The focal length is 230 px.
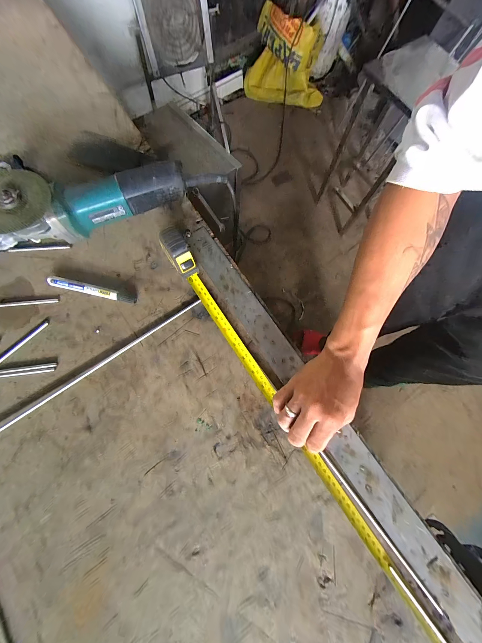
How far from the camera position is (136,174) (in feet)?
1.178

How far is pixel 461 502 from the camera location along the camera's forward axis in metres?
1.000

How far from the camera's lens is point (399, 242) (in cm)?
25.5

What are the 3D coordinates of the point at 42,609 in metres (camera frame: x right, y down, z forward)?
(-0.234, 0.338, 0.276)

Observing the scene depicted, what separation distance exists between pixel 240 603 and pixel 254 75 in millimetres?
2217

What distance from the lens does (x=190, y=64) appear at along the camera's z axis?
1.026 m

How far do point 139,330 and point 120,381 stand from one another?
0.081 meters

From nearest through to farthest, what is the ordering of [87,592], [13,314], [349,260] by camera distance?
1. [87,592]
2. [13,314]
3. [349,260]

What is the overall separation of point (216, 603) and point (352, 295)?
1.346 ft

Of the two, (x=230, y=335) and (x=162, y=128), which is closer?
(x=230, y=335)

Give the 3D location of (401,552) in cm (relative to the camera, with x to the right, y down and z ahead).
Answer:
(20.5, 29.5, 31.0)

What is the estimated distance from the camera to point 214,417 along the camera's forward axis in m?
0.338

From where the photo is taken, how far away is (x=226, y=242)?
82.9cm

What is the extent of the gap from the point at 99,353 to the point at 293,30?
6.247 ft

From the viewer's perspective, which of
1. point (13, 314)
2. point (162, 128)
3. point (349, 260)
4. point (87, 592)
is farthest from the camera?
point (349, 260)

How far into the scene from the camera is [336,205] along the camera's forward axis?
133.7 centimetres

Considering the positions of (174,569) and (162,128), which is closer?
(174,569)

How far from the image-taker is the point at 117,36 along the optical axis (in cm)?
98.9

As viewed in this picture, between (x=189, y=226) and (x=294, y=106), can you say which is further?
(x=294, y=106)

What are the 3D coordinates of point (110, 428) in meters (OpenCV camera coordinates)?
(-0.185, 0.149, 0.325)

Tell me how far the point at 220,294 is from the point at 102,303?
19.3 cm

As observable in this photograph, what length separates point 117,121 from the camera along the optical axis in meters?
0.444

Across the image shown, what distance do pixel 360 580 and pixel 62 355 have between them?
0.502m
